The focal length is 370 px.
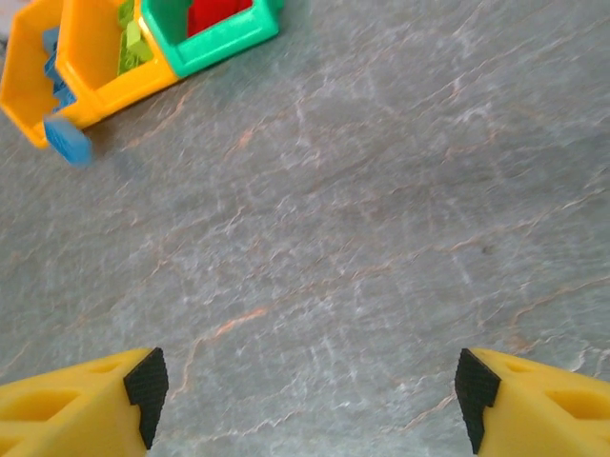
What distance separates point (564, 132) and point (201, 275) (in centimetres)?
31.0

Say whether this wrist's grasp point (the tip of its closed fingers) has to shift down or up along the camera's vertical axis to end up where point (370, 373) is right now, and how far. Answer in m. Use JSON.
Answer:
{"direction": "down", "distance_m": 0.070}

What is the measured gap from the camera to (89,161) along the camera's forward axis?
0.47m

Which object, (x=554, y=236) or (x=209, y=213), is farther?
(x=209, y=213)

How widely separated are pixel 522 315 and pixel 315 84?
0.26 meters

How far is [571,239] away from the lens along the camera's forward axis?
230 mm

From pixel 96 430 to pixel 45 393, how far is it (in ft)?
0.04

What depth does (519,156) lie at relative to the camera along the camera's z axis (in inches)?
10.00

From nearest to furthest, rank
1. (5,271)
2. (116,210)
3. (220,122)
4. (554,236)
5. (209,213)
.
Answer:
(554,236), (209,213), (220,122), (116,210), (5,271)

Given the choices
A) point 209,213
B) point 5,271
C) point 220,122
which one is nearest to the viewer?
point 209,213

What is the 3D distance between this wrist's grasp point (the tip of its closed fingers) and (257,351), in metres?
0.23

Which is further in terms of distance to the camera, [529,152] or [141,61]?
[141,61]

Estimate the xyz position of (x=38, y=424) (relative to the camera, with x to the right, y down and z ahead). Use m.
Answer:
(-0.042, 0.031, 0.058)

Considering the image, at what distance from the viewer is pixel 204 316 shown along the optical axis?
33.8cm

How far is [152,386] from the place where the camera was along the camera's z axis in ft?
0.28

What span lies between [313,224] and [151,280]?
7.30 inches

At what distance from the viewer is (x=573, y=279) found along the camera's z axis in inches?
8.83

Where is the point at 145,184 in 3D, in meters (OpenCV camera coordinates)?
(-0.183, -0.046, 0.416)

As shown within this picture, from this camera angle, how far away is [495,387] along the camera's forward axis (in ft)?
0.25

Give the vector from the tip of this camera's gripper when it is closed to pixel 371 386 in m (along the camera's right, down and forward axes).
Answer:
(0.043, 0.078, 0.167)

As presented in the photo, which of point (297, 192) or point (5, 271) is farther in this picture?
point (5, 271)

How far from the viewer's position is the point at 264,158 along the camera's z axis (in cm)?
35.1

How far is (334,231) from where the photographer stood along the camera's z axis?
30.2 centimetres

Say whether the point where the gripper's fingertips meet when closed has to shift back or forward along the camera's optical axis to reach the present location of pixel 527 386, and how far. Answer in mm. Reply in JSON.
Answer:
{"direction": "back", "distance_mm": 24}

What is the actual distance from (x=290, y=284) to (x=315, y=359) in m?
0.06

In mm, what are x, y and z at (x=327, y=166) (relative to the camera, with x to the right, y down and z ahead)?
(16, -51, 319)

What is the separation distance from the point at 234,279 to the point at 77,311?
0.710 feet
